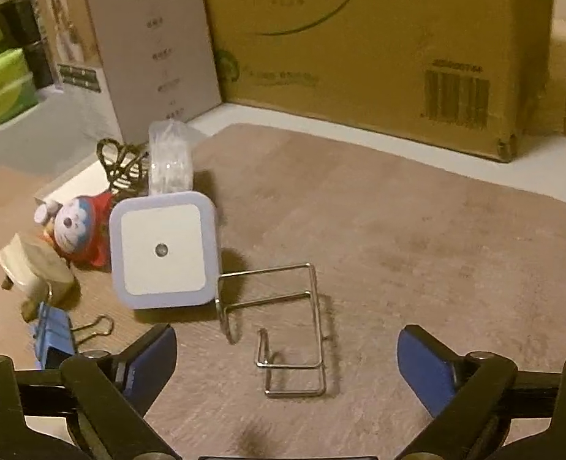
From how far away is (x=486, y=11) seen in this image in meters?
0.278

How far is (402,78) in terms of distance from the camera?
14.01 inches

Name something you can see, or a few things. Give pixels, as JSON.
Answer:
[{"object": "bent wire rack", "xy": [282, 320]}]

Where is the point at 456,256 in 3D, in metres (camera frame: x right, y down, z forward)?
(0.107, 0.017, 0.270)

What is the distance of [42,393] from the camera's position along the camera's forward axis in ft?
0.265

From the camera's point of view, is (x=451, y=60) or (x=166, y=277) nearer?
(x=166, y=277)

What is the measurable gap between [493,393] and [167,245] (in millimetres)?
206

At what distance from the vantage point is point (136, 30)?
15.29 inches

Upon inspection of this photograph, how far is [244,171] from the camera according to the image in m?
0.379

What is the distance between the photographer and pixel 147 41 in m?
0.403

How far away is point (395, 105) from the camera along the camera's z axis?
0.376 m

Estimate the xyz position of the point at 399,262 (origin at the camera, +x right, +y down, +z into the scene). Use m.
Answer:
(0.071, 0.020, 0.275)

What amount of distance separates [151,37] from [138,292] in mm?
273

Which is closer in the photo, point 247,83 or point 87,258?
point 87,258

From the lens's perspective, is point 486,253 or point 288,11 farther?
point 288,11

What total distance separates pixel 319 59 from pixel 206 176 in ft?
0.483

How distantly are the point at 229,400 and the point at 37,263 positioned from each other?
15.1 cm

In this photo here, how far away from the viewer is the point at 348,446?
188 mm
